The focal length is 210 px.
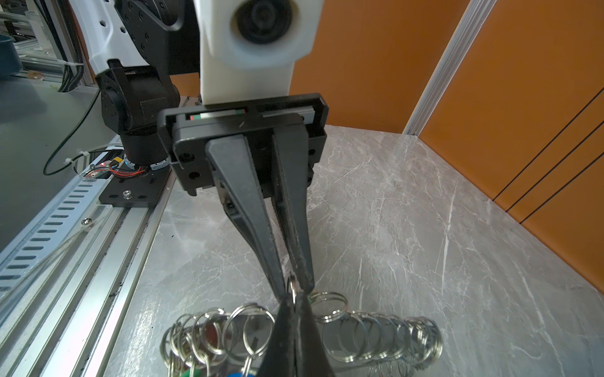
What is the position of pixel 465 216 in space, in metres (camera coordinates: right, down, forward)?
(0.357, 0.069, 0.442)

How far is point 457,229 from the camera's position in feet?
1.325

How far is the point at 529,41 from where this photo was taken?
48.9 cm

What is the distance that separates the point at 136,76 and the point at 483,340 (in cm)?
52.9

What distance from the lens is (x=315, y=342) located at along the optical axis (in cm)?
6.6

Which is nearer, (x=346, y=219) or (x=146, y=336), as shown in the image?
(x=146, y=336)

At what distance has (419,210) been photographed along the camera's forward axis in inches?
16.83

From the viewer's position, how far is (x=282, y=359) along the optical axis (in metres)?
0.060

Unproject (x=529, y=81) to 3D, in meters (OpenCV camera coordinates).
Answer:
(0.542, -0.216, 0.487)

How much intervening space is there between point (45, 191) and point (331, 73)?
0.644m

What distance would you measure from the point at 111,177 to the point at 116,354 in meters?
0.246

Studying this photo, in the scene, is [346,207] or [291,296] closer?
[291,296]

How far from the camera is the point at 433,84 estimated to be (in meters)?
0.698

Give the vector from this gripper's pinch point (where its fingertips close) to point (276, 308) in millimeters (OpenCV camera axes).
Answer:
(-19, 82, 143)

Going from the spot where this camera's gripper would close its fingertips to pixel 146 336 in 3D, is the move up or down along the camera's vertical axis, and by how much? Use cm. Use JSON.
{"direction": "down", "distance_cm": 8.5}

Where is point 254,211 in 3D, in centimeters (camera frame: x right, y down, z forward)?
(-2.0, 1.4, 10.4)

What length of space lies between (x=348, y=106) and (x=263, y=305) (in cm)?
62.3

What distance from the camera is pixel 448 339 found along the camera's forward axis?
249mm

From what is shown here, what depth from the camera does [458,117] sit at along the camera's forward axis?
2.108 feet

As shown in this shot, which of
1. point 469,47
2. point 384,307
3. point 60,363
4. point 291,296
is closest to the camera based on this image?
point 291,296

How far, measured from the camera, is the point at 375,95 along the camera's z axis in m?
0.694

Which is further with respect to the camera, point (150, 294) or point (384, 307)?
point (384, 307)

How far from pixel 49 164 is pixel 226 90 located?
39.3 cm

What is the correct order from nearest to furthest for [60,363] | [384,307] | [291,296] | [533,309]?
[291,296] < [60,363] < [384,307] < [533,309]

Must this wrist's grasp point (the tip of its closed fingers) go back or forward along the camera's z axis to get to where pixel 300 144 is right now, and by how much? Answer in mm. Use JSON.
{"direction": "forward", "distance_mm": 25}

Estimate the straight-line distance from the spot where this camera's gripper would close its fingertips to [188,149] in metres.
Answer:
0.086

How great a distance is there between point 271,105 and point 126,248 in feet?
0.838
